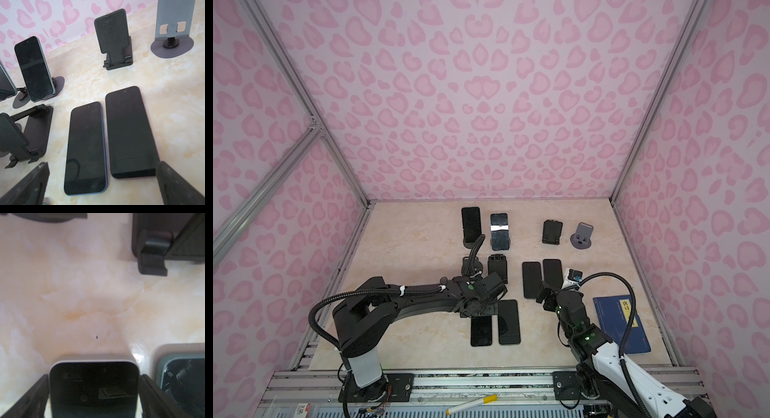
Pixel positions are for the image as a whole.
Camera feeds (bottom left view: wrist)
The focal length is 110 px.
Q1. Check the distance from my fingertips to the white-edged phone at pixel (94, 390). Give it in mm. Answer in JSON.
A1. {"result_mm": 6}

